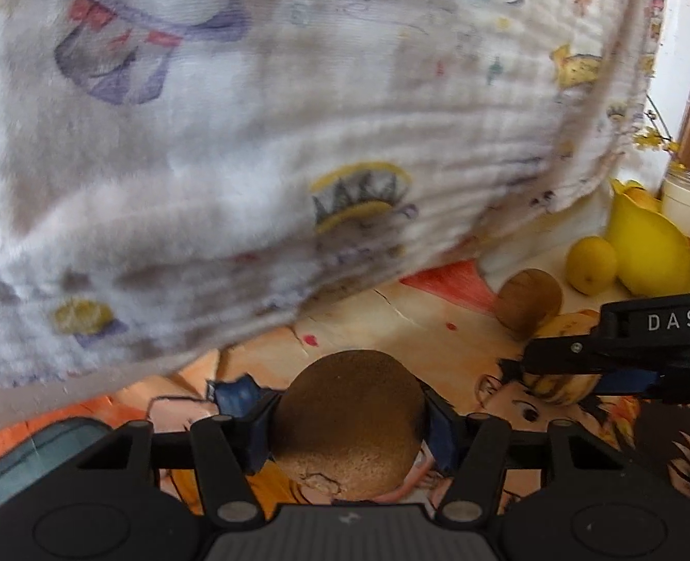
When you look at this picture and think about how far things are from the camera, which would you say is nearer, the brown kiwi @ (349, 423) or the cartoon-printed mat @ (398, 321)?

The brown kiwi.

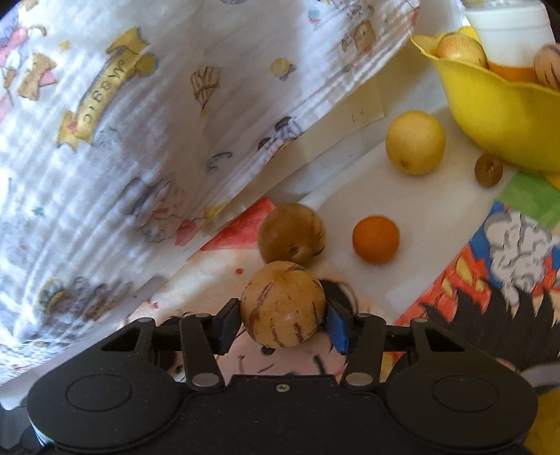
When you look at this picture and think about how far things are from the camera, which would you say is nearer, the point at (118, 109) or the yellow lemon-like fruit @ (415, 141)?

The point at (118, 109).

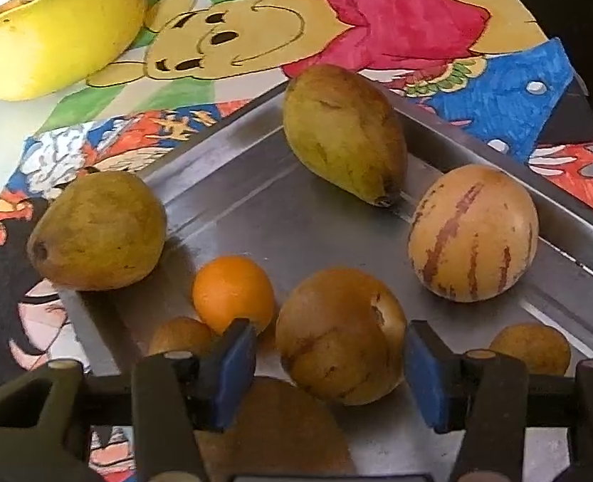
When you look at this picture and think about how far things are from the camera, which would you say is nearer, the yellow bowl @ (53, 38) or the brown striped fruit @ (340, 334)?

The brown striped fruit.

